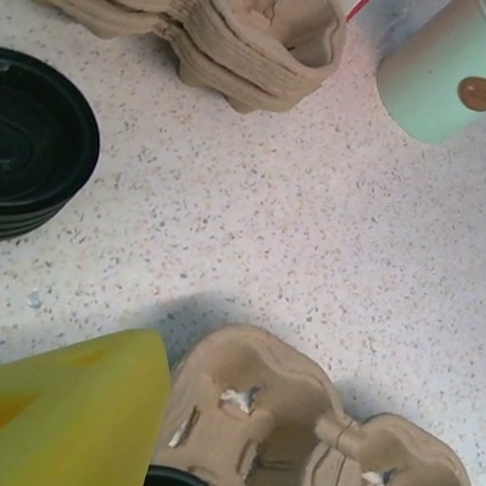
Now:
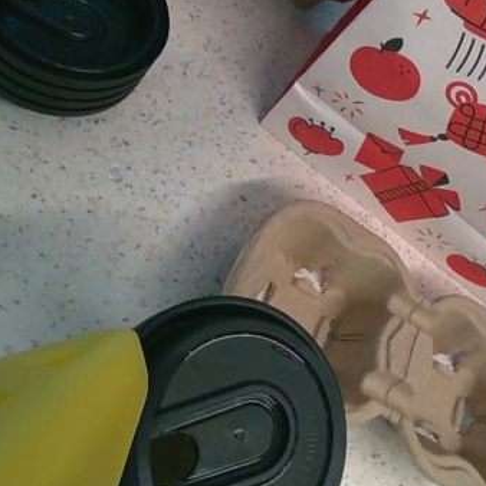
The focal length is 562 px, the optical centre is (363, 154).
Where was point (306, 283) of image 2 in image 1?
[233, 405]
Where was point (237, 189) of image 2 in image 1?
[165, 306]
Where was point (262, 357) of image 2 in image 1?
out of view
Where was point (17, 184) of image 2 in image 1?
out of view
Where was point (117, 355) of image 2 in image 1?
on the gripper
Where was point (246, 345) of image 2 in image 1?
out of view
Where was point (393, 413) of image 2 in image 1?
out of view
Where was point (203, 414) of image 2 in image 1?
out of view
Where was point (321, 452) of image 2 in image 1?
out of view
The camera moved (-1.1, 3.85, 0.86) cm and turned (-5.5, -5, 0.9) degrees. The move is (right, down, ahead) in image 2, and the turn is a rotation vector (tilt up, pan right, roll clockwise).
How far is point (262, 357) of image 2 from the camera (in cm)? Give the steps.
Same point in image 1: out of view, so can't triangulate
Estimated depth ≈ 18.4 cm
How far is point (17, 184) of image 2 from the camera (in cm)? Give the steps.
Same point in image 1: out of view, so can't triangulate
Estimated depth ≈ 27.1 cm
